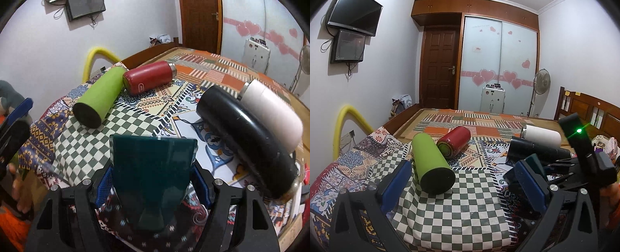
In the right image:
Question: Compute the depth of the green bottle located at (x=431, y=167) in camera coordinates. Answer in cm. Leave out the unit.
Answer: 19.2

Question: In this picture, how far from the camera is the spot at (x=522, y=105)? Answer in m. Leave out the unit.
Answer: 2.299

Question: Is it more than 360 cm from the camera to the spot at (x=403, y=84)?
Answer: No.

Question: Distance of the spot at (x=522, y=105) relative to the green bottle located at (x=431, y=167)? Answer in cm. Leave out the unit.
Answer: 248.2

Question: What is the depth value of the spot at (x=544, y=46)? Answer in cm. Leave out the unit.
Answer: 164.3

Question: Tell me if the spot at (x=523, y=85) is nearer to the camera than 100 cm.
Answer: No.

